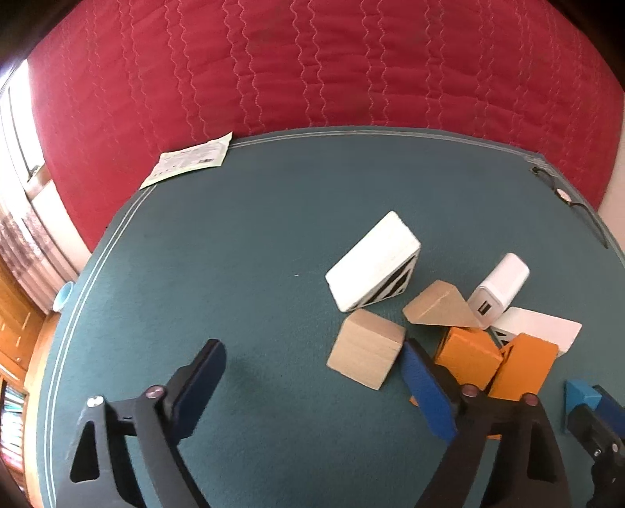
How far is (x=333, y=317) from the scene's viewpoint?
5.33 inches

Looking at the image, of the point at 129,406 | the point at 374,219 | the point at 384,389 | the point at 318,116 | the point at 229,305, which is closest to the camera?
the point at 129,406

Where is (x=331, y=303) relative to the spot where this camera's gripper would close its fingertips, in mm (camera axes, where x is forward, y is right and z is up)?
(10, 11, 17)

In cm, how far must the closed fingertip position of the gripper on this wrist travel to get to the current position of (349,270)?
4.3

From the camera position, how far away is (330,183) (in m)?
0.221

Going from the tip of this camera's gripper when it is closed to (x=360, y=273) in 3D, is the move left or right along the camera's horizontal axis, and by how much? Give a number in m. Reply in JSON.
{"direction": "right", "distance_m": 0.026}

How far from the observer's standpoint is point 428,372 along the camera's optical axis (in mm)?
79

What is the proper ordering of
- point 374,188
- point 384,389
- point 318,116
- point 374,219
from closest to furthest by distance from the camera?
point 384,389
point 374,219
point 374,188
point 318,116

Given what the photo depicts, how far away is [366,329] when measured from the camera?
0.104 meters

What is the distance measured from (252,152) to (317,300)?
24.8cm

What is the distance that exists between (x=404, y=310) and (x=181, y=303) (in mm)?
144

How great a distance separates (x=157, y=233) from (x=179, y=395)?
197 millimetres

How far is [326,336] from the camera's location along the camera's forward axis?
12.8 centimetres

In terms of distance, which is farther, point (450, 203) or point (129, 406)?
point (450, 203)

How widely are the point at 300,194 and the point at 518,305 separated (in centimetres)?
20.3

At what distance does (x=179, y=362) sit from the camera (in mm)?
124

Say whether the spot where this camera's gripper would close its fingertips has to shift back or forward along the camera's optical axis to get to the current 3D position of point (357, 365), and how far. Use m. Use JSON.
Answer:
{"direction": "back", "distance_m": 0.022}

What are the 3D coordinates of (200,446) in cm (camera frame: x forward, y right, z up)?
(9.2, -5.9, -9.1)

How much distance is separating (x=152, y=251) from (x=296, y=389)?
0.180 meters

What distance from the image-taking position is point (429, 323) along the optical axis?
103 mm

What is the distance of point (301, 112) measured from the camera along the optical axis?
0.314 meters

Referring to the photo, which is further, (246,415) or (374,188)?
(374,188)

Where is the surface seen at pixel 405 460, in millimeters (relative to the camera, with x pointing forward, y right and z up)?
(82, 44, -88)

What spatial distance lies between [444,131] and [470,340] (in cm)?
38.7

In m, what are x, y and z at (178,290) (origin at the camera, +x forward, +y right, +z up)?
(0.158, -0.100, -0.012)

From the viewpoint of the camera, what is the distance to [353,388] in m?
0.109
